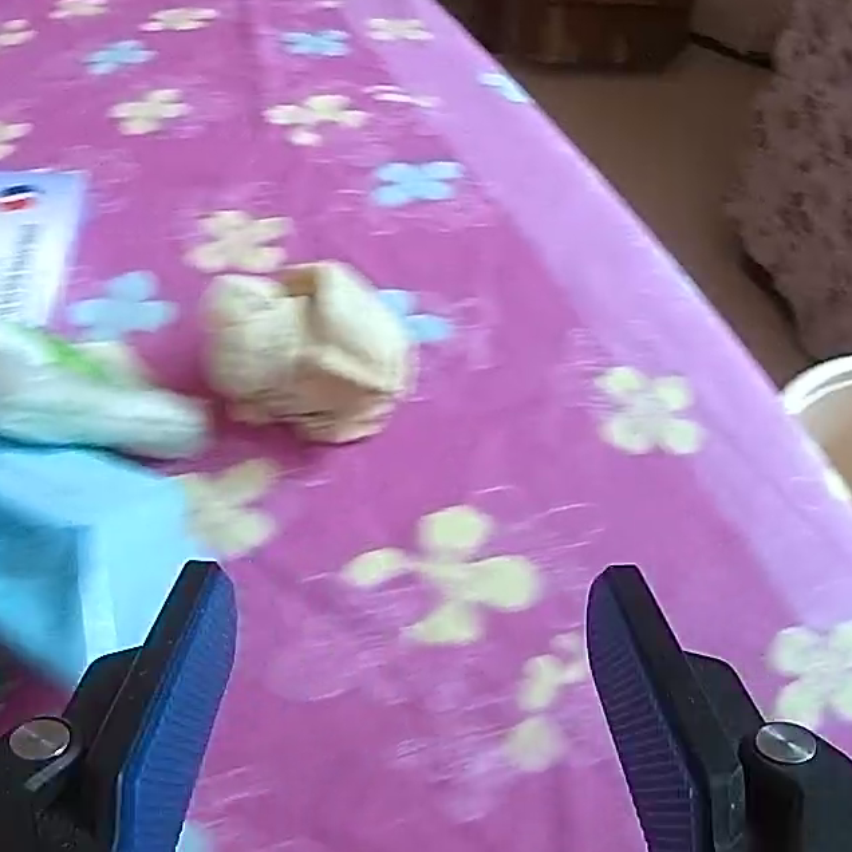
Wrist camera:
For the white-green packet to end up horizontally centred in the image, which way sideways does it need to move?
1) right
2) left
1

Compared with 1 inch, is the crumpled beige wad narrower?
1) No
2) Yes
1

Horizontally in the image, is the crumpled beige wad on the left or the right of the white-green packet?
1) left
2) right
2

